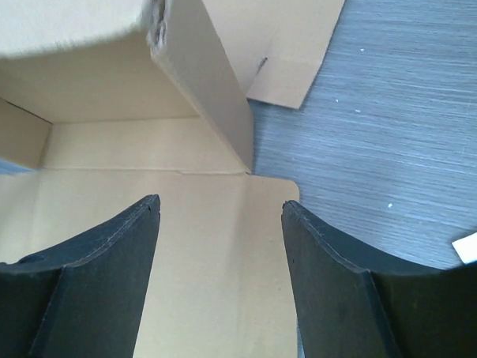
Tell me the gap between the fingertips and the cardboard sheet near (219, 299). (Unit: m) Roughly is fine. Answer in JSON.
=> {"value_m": 0.17}
